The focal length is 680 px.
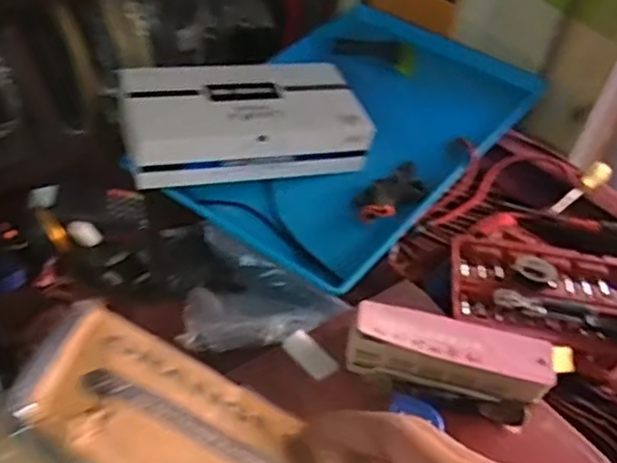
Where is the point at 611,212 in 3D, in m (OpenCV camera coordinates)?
(0.511, -0.031, 1.195)

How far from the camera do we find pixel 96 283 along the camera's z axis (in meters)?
0.983

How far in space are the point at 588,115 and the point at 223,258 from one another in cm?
85.8

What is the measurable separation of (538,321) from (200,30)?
95.7 centimetres

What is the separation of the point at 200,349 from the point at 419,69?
814mm

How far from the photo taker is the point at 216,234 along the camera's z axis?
1038mm

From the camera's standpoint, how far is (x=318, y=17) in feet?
6.007

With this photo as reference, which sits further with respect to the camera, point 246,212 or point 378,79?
point 378,79

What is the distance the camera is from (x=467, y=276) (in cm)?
98.7

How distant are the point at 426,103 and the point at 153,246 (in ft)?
2.184

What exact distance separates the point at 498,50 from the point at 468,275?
73.9cm

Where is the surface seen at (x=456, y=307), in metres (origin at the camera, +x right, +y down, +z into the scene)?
(0.200, 0.105, 0.944)

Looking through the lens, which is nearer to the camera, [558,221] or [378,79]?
[558,221]

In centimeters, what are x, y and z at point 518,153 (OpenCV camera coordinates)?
(36.9, -13.7, 124.0)

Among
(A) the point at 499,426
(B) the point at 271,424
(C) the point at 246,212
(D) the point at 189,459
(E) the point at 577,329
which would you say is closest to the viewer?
(D) the point at 189,459

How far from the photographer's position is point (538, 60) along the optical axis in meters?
1.455

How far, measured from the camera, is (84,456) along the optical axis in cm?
20.4

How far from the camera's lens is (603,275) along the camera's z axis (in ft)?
3.389

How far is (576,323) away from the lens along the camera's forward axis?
36.91 inches

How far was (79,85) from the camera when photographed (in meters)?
1.398

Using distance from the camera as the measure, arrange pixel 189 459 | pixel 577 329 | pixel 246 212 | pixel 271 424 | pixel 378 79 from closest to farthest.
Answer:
pixel 189 459
pixel 271 424
pixel 577 329
pixel 246 212
pixel 378 79

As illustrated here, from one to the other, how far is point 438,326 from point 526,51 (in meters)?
0.837

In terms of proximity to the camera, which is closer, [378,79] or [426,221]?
[426,221]
